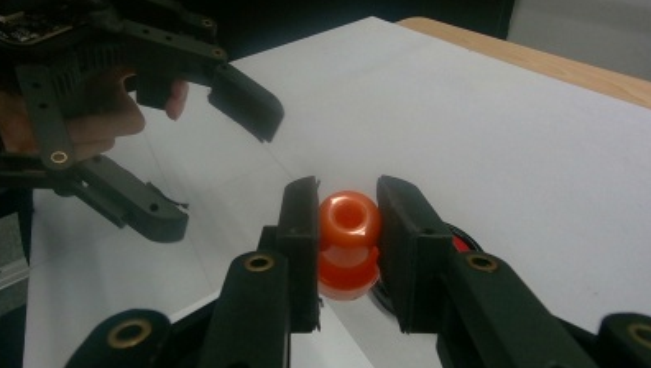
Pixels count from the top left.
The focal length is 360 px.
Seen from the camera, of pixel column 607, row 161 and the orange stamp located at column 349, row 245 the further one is pixel column 607, row 161.
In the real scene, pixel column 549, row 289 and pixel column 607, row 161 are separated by 0.141 m, point to point.
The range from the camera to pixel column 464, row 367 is 0.065 m.
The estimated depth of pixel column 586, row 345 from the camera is 0.061 m.
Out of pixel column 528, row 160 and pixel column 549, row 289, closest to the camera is pixel column 549, row 289.
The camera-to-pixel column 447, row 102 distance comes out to 0.363 m.
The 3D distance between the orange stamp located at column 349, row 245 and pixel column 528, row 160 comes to 0.250 m.
